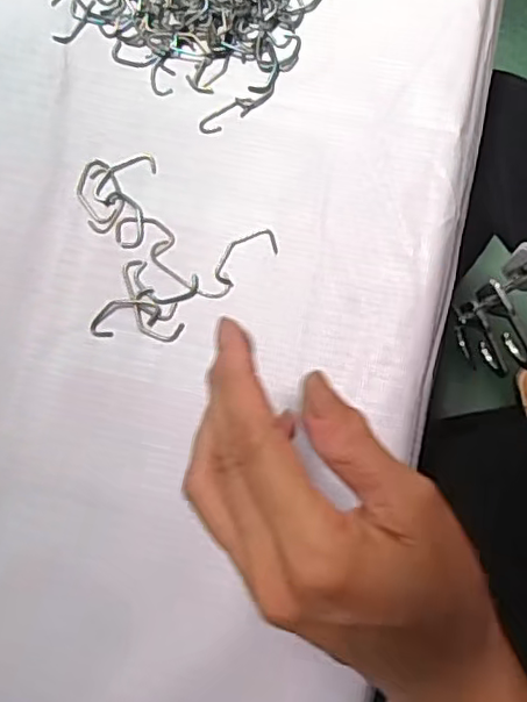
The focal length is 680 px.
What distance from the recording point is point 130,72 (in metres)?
0.393

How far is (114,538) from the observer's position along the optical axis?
35.4 cm

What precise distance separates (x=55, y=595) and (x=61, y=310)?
0.438ft

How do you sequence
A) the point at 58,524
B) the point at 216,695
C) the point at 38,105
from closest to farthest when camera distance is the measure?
the point at 216,695
the point at 58,524
the point at 38,105

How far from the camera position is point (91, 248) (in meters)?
0.377

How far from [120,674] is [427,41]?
1.186 ft

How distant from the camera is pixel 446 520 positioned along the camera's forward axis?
9.24 inches

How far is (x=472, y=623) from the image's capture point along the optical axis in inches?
8.86

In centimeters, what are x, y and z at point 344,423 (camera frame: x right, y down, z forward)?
(2.6, 2.2, 22.3)

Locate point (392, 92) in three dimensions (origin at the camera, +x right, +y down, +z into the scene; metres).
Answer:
(0.076, -0.153, 0.375)

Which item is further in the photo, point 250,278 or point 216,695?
point 250,278

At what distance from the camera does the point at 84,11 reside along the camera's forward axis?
40.2 cm

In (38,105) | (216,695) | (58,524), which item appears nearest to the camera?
(216,695)

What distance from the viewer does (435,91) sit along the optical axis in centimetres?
36.8

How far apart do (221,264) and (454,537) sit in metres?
0.190

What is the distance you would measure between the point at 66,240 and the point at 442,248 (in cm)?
20.6

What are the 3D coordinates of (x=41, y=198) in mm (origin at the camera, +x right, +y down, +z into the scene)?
(-124, -88, 385)

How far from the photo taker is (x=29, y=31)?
408mm

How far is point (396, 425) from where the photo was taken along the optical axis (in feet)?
1.114

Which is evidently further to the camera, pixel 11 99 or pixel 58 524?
pixel 11 99

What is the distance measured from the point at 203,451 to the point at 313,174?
0.184m

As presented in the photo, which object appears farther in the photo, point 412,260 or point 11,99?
point 11,99

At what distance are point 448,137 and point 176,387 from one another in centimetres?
20.1
